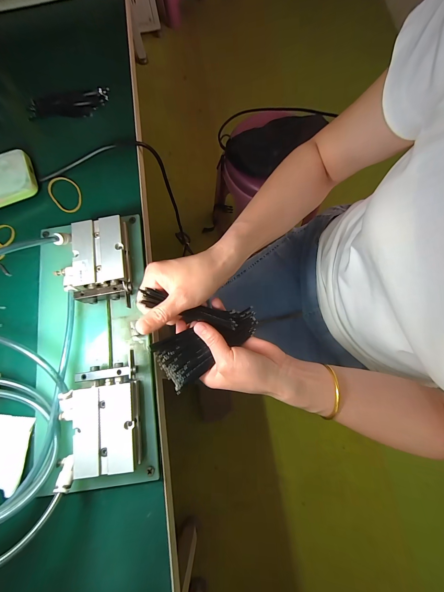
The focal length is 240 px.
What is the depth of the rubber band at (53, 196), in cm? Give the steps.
Edge pixels: (65, 176), (65, 213)
Actual size ≈ 4.7 cm
Size in the image = 213 - 176 = 37 px
Depth = focal length × actual size / size in the image = 240 × 4.7 / 37 = 30.5 cm
